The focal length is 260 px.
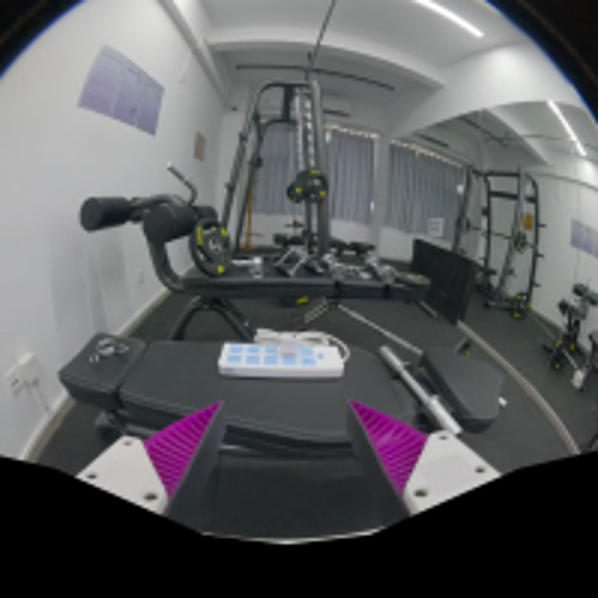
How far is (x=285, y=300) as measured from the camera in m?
2.423

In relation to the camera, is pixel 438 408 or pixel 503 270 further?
pixel 503 270

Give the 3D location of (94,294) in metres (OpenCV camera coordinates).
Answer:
(-1.147, -0.036, 1.135)

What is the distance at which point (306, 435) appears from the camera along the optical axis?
17.16 inches

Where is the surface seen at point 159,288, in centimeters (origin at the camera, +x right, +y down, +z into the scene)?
(-125.6, -10.3, 213.8)

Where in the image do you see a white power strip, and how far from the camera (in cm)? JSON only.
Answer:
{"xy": [279, 357], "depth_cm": 62.5}

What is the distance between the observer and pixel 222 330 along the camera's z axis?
1857 millimetres

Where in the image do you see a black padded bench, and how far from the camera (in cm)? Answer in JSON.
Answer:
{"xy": [177, 378], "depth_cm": 54.4}

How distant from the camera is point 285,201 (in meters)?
4.554

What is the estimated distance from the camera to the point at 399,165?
14.627 feet

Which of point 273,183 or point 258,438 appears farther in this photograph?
point 273,183

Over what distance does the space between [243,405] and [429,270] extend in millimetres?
3001

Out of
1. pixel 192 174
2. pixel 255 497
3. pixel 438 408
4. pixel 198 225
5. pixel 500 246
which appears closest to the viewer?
pixel 438 408

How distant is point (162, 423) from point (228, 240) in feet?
2.909

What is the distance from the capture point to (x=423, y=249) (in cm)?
305.5

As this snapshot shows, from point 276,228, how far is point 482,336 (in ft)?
12.554

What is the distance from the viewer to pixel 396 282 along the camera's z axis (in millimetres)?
1194

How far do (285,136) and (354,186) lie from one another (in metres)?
1.596

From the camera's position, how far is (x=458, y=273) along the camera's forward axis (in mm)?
2331
